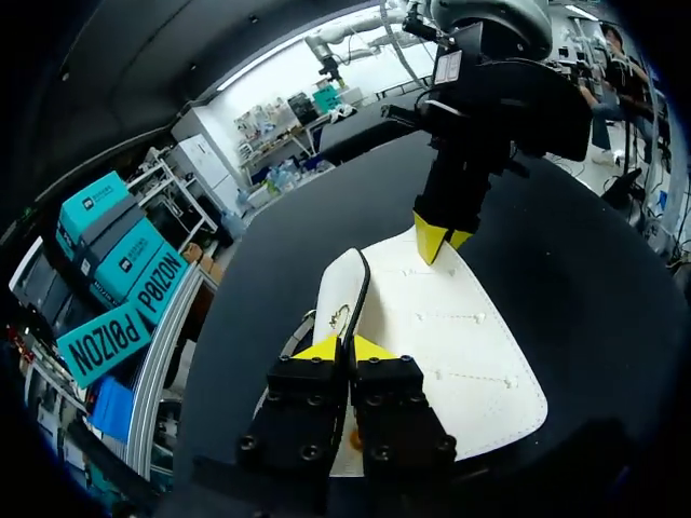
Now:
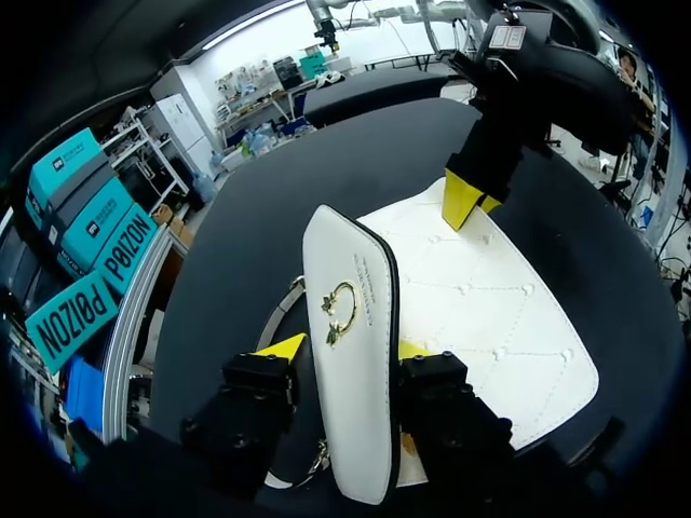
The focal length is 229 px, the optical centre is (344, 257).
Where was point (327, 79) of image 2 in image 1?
[340, 113]
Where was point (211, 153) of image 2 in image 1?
[237, 191]
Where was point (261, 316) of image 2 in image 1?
[280, 344]
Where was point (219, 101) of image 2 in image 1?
[240, 140]
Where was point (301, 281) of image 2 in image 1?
[312, 313]
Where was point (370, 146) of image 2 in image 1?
[376, 184]
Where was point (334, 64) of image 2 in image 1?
[345, 96]
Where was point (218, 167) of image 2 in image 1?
[245, 205]
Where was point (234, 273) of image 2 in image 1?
[259, 308]
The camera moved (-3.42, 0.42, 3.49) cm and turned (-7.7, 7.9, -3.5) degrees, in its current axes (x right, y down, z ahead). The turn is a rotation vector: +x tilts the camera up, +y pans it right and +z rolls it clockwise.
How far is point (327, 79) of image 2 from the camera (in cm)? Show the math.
Same point in image 1: (340, 113)
Lens distortion: too large to triangulate
Estimated depth ≈ 148.1 cm
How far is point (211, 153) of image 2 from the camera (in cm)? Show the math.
Same point in image 1: (237, 191)
Lens distortion: too large to triangulate
Estimated depth ≈ 357.4 cm
